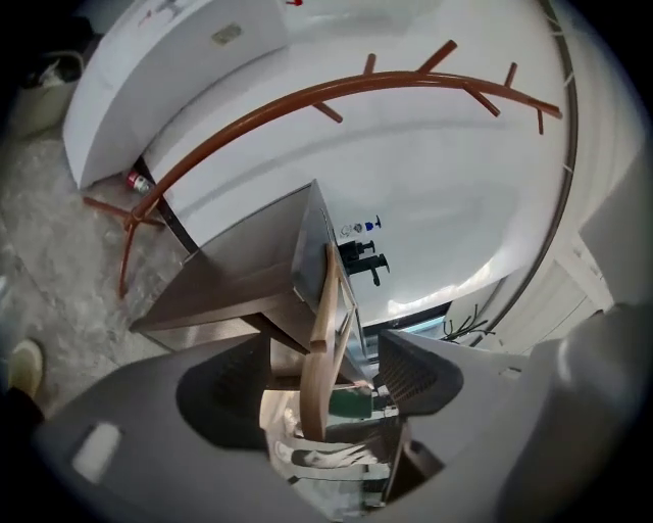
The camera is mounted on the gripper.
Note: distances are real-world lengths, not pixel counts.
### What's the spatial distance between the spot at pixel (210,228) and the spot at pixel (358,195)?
64.4 cm

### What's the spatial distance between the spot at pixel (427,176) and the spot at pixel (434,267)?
52.1 cm

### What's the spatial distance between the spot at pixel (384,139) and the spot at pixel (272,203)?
44.0 cm

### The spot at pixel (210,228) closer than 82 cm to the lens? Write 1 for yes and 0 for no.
1

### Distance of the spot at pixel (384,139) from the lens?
41.8 cm

